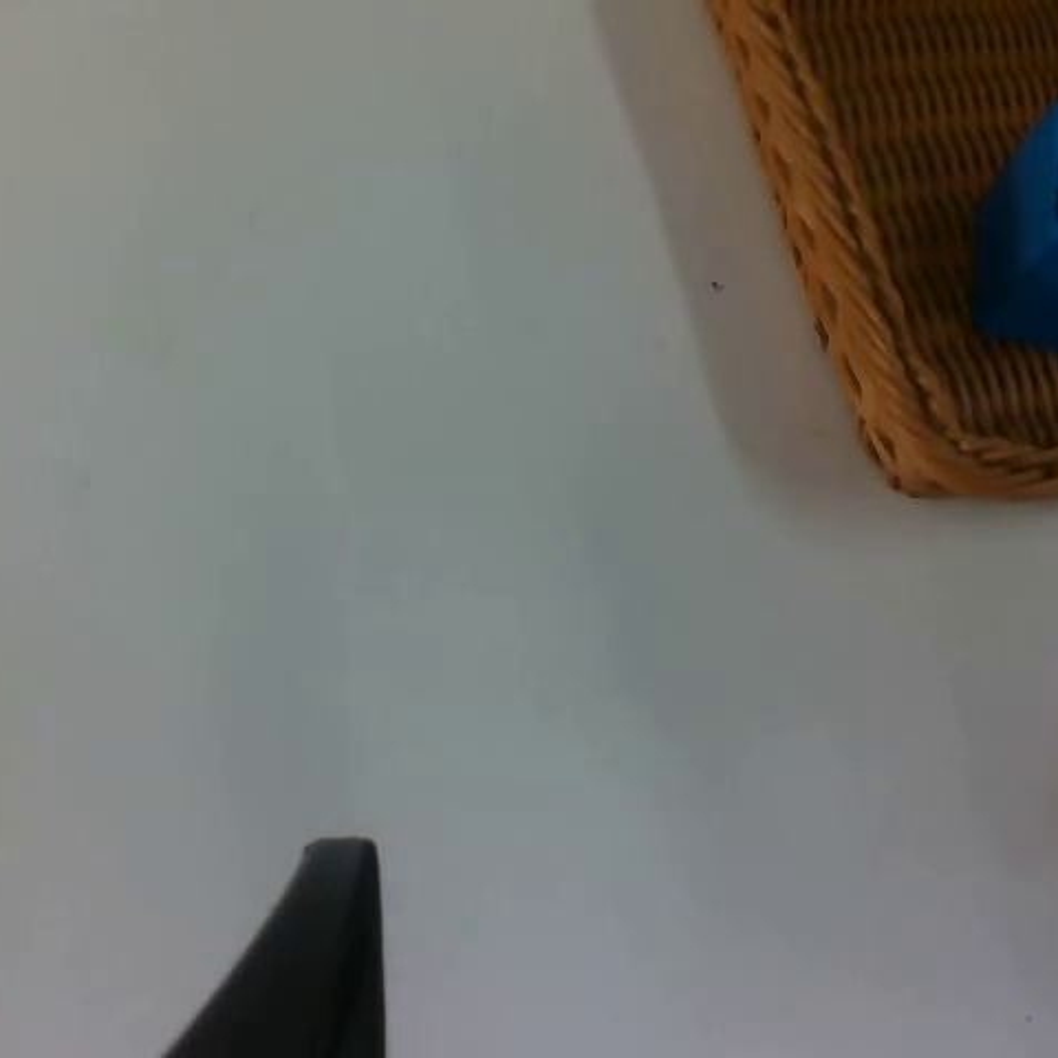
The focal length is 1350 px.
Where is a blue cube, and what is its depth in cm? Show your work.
Position in the image: (1045, 234)
Edge pixels: (1042, 113), (1042, 349)
Size in the image = 349 - 113 = 236 px
Physical size ≈ 7.0 cm
Depth = focal length * physical size / size in the image = 1350 * 7.0 / 236 = 40.0 cm
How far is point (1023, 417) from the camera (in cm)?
41.9
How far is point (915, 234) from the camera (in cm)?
44.0
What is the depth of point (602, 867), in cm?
36.9
